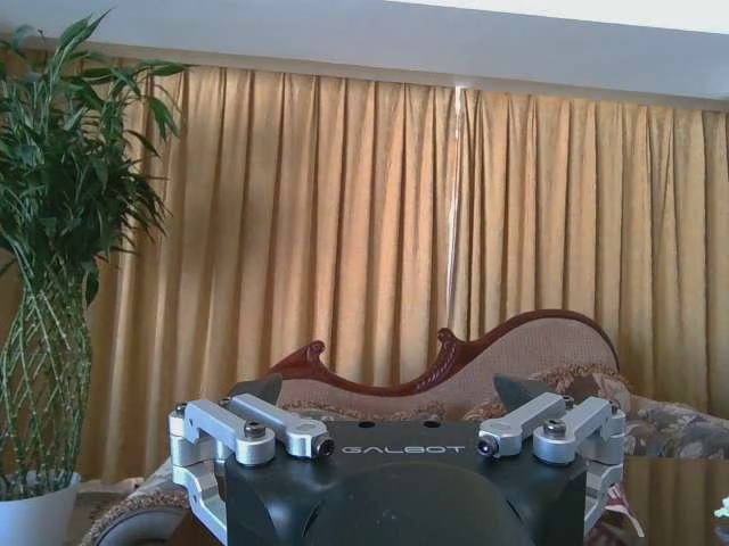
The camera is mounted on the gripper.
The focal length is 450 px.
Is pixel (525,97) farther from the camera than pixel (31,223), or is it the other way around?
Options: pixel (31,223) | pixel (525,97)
pixel (525,97)

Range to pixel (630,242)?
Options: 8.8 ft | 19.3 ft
8.8 ft

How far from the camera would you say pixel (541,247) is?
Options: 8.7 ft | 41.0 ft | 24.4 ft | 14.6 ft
8.7 ft

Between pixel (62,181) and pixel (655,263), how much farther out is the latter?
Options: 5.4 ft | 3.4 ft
3.4 ft

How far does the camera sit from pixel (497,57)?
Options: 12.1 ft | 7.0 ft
7.0 ft

